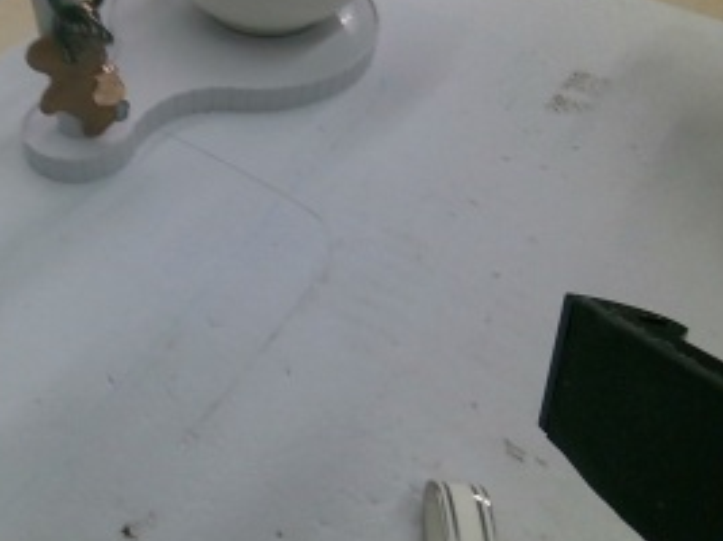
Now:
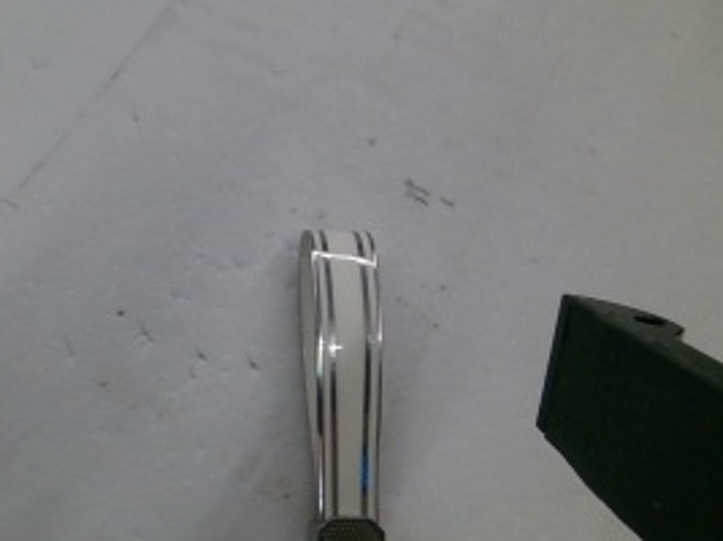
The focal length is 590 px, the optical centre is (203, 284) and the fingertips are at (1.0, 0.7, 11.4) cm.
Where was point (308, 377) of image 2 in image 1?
out of view
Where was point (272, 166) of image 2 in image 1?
[396, 420]
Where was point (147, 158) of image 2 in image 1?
[298, 405]
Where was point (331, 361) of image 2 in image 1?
out of view
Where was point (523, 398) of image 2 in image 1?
out of view
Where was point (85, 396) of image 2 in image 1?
out of view
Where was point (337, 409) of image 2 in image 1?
out of view
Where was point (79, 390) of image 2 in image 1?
out of view
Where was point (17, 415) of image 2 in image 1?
out of view
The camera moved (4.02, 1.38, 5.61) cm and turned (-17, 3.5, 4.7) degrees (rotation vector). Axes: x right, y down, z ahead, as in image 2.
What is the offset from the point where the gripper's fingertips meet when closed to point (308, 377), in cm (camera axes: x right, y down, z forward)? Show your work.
In image 1: out of view, so can't triangulate
Depth ≈ 15.1 cm
Right of the camera = (x - centre x) * depth / focal length = (308 - 203) * 15.1 / 590 = 2.7 cm
Down from the camera = (y - centre y) * depth / focal length = (377 - 284) * 15.1 / 590 = 2.4 cm
From the fingertips = (right, down, depth) - fingertips = (2.7, 2.4, 15.1) - (1.0, 0.7, 11.4) = (1.7, 1.7, 3.7) cm
Is that point where the fingertips would close? no
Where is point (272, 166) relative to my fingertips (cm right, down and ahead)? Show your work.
In image 1: (396, 420)
Lens distortion: small
With the camera's turn undone = (396, 420) rotated by (17, -3.5, -4.7) degrees = (356, 228)
Disparity in x = 356 - 272 = 84 px
Pixels from centre = 356 - 203 = 153 px
Depth = (focal length * move right - pixels from centre * move ahead) / disparity = (590 * 4.02 - 153 * 5.61) / 84 = (2371.8 - 858.33) / 84 = 1513.47 / 84 = 18.0 cm
Right of the camera = (x - centre x) * depth / focal length = (272 - 203) * 18.0 / 590 = 2.1 cm
Down from the camera = (y - centre y) * depth / focal length = (166 - 284) * 18.0 / 590 = -3.6 cm
From the fingertips = (right, down, depth) - fingertips = (2.1, -3.6, 18.0) - (1.0, 0.7, 11.4) = (1.1, -4.3, 6.6) cm
Is that point where the fingertips would close? no
